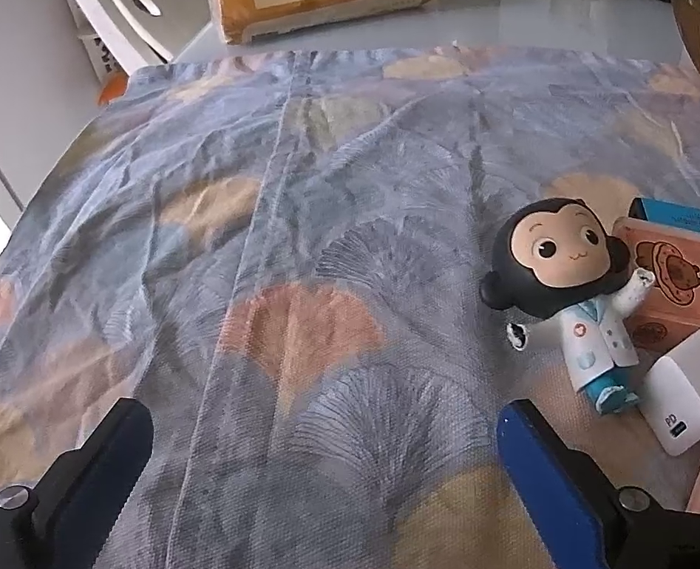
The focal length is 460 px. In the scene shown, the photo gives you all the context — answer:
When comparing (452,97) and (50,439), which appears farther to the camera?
(452,97)

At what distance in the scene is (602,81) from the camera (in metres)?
0.243

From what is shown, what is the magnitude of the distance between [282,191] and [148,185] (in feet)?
0.245

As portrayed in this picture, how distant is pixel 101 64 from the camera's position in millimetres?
877

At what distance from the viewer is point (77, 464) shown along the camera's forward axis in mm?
76

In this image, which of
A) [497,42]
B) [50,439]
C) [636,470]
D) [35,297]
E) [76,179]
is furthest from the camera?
[497,42]

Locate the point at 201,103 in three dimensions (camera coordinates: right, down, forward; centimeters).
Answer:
(-9.3, -11.5, 26.2)

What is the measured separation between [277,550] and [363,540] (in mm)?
22

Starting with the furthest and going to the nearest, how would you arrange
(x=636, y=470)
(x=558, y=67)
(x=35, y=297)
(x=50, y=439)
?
(x=558, y=67), (x=35, y=297), (x=50, y=439), (x=636, y=470)

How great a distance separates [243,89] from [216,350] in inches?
7.56

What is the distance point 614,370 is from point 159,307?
154 mm

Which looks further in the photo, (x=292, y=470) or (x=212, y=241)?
(x=212, y=241)

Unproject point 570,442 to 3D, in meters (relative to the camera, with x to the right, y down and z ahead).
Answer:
(0.064, 0.045, 0.114)

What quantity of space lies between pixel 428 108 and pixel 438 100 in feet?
0.040

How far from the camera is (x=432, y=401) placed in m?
0.128

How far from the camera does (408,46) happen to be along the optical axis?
11.46 inches

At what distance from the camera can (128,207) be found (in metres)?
0.201

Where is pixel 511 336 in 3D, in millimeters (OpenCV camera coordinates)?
(45, 15, 121)

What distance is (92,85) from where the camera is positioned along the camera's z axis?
0.889 metres

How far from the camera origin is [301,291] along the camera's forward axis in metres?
0.158

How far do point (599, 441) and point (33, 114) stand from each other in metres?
1.048

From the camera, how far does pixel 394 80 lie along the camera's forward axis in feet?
0.834
